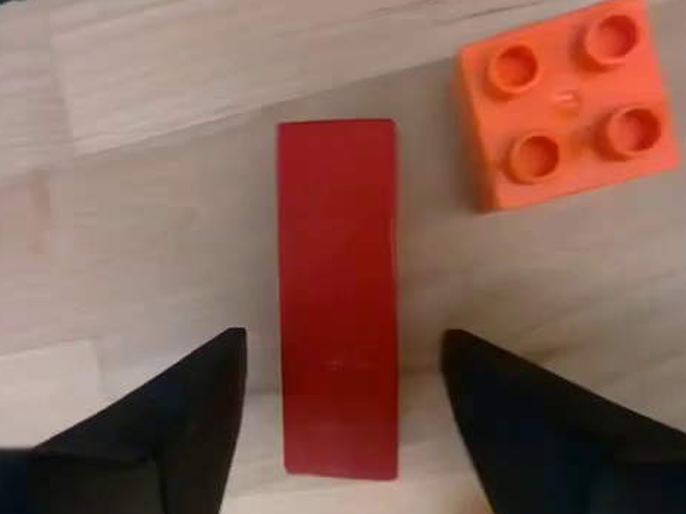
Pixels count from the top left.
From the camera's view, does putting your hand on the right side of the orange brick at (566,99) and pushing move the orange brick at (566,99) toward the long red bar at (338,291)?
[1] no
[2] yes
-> 2
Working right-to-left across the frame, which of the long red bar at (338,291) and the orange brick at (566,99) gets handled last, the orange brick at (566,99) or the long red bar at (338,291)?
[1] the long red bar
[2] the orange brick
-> 1
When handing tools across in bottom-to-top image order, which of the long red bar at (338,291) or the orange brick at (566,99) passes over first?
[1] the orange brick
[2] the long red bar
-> 2
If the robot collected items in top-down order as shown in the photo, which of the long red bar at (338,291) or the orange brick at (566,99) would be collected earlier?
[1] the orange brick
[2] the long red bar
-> 1
